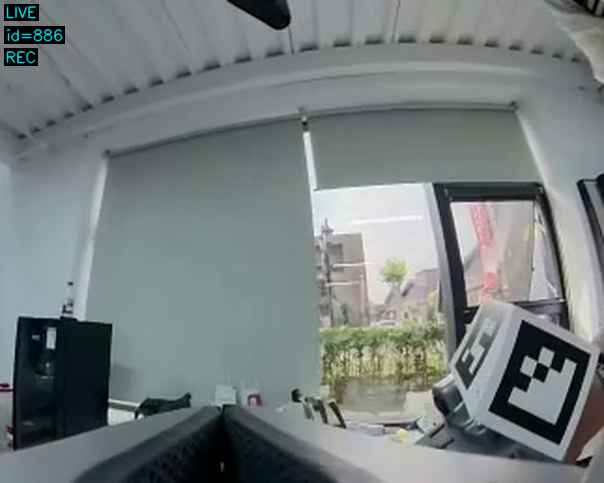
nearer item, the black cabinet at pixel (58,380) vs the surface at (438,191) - the black cabinet at pixel (58,380)
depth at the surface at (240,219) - 1.91 m
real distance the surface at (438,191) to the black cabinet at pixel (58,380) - 2.55 m
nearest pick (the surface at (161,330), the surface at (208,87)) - the surface at (161,330)
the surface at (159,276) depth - 1.78 m
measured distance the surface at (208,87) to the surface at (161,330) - 1.83 m
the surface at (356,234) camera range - 1.94 m
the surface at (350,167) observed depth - 2.02 m
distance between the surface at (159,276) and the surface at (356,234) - 1.38 m
